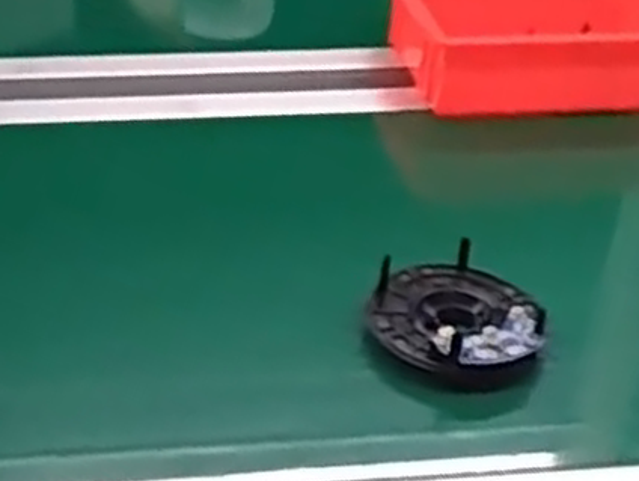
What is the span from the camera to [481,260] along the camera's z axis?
1.14m

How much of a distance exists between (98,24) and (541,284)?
949 millimetres

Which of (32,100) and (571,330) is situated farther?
(571,330)

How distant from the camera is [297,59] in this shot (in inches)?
40.80

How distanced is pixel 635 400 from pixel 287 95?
0.55 m

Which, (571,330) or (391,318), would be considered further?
(571,330)

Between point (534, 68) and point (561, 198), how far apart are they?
0.765 ft

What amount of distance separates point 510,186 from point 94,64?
428 mm

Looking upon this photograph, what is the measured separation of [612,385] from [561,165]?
289 millimetres

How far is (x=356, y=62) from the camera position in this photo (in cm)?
102.6

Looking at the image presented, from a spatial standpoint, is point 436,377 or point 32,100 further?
point 32,100

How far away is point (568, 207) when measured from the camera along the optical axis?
1.12 meters

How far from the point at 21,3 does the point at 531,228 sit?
2.943 feet

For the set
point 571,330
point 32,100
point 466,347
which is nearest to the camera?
point 466,347

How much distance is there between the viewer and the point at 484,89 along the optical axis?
915 mm

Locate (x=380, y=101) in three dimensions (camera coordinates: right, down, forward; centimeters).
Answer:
(5.3, -12.2, 95.2)

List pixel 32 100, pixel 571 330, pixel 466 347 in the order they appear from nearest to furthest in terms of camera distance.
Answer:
pixel 466 347 < pixel 32 100 < pixel 571 330

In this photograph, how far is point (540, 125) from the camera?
1.04 metres

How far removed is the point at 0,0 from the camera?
5.200 feet

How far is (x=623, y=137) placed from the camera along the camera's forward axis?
1053 mm

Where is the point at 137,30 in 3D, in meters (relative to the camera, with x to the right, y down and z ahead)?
(-0.335, -0.387, 1.949)

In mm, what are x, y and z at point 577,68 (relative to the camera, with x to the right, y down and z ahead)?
(214, -144, 915)

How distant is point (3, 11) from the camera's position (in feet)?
5.27
